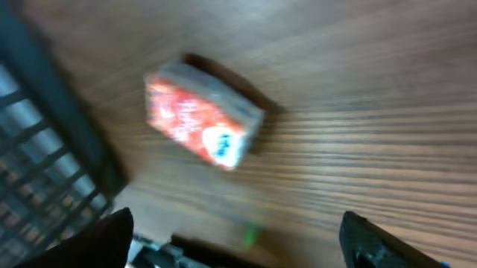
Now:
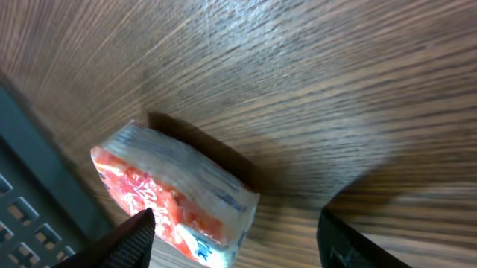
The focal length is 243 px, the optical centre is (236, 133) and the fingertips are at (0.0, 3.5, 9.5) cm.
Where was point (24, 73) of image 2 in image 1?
[58, 18]
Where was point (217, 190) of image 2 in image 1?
[238, 105]
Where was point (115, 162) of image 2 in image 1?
[167, 84]
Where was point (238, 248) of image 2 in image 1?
[248, 144]
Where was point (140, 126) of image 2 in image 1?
[181, 62]
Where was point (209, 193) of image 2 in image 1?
[233, 106]
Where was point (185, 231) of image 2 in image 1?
[211, 133]
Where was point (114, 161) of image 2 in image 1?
[166, 83]
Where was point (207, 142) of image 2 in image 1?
[228, 75]
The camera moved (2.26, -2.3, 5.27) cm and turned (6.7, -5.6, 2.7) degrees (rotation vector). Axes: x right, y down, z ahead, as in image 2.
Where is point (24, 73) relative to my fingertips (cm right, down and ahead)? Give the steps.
Match in image 1: (58, 18)
Lens distortion: small
With the camera's turn undone = (58, 18) rotated by (-6.7, 5.6, -2.7) degrees = (95, 64)
Shift in x = 95 - 24 = 71 px
Pixels from centre = 95 - 236 = -141 px
Depth = (focal length * move right - pixels from centre * move ahead) / shift = (243 * 2.26 - (-141) * 5.27) / 71 = (549.18 - (-743.07)) / 71 = 1292.25 / 71 = 18.2 cm
Right of the camera: about -16.1 cm
Down from the camera: about -4.5 cm
From the fingertips = (right, down, depth) - fingertips = (-16.1, -4.5, 18.2) - (0.0, 3.5, 9.5) = (-16.1, -8.0, 8.7) cm
If I closed now, would that point be between the fingertips? no
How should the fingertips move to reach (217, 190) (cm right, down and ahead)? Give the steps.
Match in image 1: (238, 105)
Lens distortion: small
With the camera's turn undone = (238, 105) rotated by (-6.7, 5.6, -2.7) degrees = (261, 133)
Shift in y = 133 - 190 = -57 px
Pixels from centre = 133 - 133 = 0 px
Depth = (focal length * move down - pixels from centre * move ahead) / shift = (243 * (-2.3) - 0 * 5.27) / (-57) = (-558.9 - 0) / (-57) = -558.9 / (-57) = 9.8 cm
Right of the camera = (x - centre x) * depth / focal length = (217 - 236) * 9.8 / 243 = -0.8 cm
Down from the camera = (y - centre y) * depth / focal length = (190 - 133) * 9.8 / 243 = 2.3 cm
From the fingertips = (right, down, depth) - fingertips = (-0.8, 2.3, 9.8) - (0.0, 3.5, 9.5) = (-0.8, -1.2, 0.3) cm
If I closed now, would that point be between the fingertips? maybe
